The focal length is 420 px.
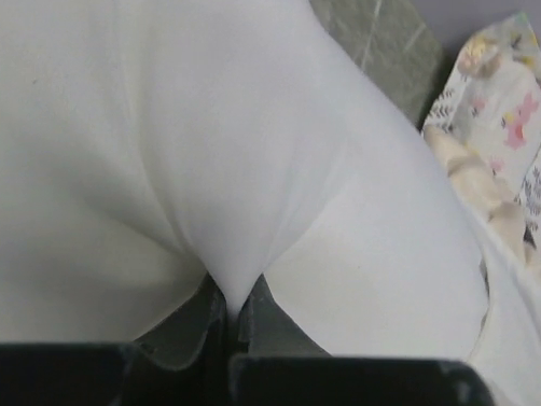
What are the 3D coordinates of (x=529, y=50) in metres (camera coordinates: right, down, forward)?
(0.321, -0.189, 0.535)

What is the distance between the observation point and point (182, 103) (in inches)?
6.72

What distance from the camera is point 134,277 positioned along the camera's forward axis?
0.17 m

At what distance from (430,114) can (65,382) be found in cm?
57.3

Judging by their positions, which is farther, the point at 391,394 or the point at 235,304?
the point at 235,304

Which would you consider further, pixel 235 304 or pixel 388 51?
pixel 388 51

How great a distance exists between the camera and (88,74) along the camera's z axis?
0.533 ft

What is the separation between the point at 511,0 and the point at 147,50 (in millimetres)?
480

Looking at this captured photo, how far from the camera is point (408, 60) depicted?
1.763ft

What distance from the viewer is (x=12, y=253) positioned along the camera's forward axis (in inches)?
6.07

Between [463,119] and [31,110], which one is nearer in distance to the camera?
[31,110]

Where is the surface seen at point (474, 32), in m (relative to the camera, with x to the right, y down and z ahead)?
(0.256, -0.213, 0.542)

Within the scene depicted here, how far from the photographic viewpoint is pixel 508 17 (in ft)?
1.65

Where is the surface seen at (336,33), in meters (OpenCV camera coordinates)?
(0.070, -0.178, 0.453)

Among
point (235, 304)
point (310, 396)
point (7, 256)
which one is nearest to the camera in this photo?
point (310, 396)

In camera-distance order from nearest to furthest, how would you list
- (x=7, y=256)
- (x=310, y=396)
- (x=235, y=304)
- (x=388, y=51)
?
(x=310, y=396), (x=235, y=304), (x=7, y=256), (x=388, y=51)

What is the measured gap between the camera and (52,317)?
0.514 feet

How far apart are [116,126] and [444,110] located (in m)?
0.48

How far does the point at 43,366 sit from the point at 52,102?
0.15 meters

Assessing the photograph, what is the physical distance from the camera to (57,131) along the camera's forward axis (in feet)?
0.52

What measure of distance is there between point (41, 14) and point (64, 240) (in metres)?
0.09

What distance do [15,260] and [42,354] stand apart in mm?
145

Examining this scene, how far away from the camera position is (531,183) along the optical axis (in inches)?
22.06
